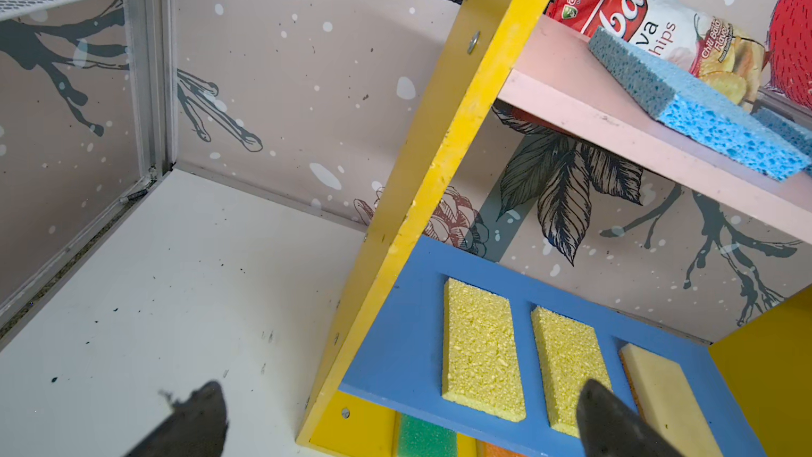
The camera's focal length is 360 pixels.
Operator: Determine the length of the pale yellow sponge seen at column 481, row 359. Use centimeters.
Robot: About 11.7 cm
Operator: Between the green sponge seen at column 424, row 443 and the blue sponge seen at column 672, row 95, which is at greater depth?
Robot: The green sponge
